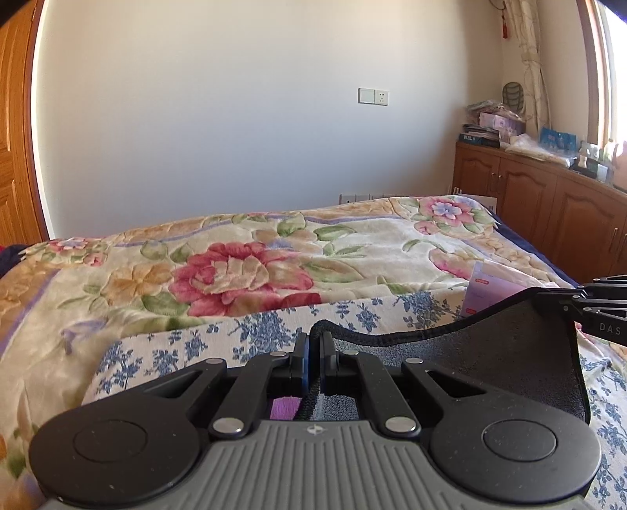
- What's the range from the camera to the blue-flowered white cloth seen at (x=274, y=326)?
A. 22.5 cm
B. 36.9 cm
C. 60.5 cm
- B.
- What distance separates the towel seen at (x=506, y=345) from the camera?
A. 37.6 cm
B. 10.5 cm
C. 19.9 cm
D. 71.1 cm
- C.
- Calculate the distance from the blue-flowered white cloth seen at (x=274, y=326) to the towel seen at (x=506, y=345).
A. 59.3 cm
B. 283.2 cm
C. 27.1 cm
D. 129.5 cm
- C.
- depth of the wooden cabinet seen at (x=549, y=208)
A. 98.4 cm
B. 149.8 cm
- A.
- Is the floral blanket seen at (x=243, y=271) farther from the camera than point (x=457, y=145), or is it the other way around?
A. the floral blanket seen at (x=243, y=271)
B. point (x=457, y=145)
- B.
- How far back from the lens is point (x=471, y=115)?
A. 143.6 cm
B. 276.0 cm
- A.
